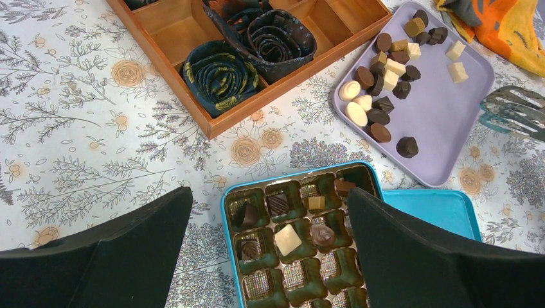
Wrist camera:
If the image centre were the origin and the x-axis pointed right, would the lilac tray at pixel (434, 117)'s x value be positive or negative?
positive
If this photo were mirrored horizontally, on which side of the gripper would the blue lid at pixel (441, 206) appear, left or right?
left
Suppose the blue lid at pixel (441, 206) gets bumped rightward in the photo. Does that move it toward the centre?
no
